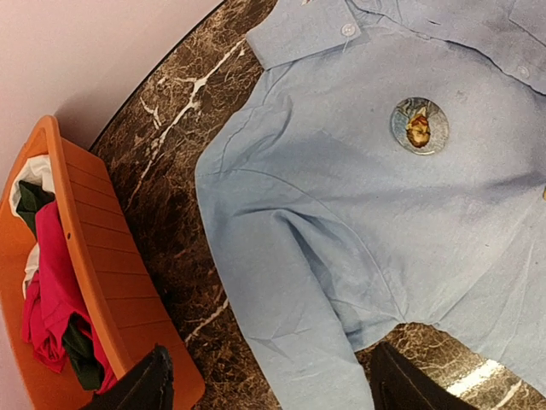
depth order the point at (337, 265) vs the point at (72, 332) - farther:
The point at (72, 332).
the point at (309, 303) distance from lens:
0.188 meters.
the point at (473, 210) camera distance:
0.166 meters.
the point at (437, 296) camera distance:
0.170 meters.
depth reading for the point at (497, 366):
0.145 meters.
